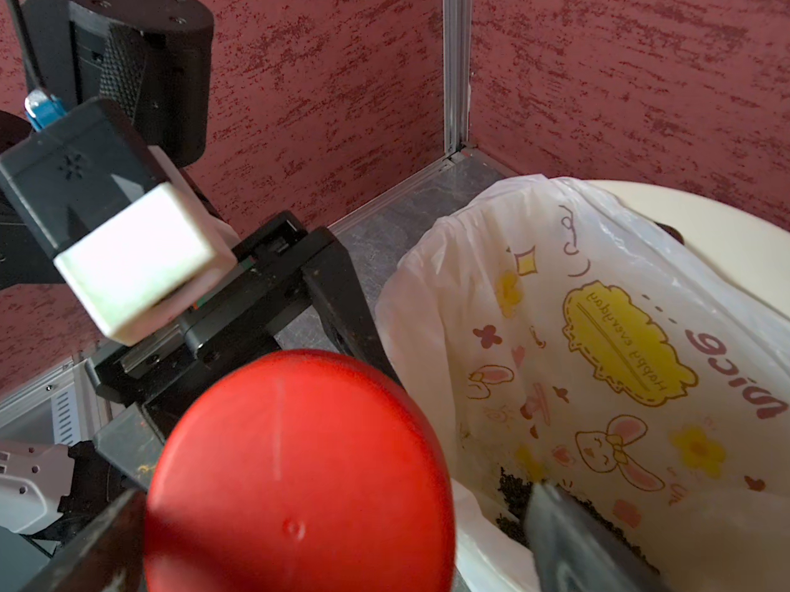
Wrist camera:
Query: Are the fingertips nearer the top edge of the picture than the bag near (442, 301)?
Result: No.
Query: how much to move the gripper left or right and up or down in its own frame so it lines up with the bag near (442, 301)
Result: Right: 0.077 m, then down: 0.065 m.
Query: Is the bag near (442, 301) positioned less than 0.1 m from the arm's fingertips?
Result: No.
